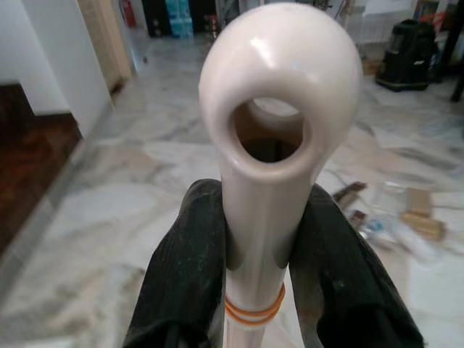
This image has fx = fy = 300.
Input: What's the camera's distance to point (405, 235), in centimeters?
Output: 95.9
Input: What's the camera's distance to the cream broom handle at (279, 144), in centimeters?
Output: 6.8
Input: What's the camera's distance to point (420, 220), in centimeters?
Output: 101.7
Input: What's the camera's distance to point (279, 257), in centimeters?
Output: 8.2
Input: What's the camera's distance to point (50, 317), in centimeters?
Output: 85.7
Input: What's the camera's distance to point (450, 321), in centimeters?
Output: 78.9
